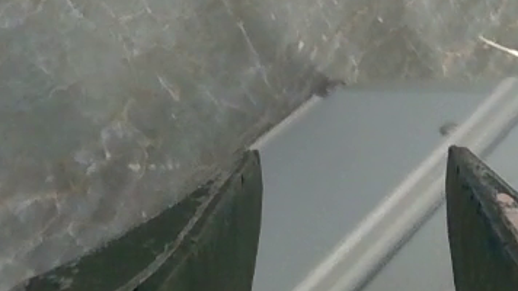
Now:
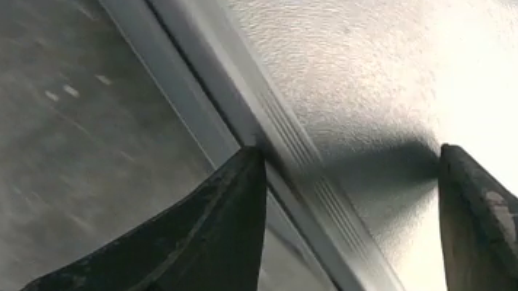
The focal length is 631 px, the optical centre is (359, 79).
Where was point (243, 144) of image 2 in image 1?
moved
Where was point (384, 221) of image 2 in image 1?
out of view
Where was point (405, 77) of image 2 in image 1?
out of view
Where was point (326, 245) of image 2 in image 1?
out of view
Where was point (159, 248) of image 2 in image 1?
on the gripper
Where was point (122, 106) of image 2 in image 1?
out of view
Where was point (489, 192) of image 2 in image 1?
on the gripper
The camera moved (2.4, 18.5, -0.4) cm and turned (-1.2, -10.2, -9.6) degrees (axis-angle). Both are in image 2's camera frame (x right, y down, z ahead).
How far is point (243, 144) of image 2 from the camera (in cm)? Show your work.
Match in image 1: it moved, so can't triangulate
Depth by eye: about 14.4 cm
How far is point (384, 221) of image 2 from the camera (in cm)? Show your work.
Match in image 1: out of view, so can't triangulate
Depth by eye: about 14.8 cm
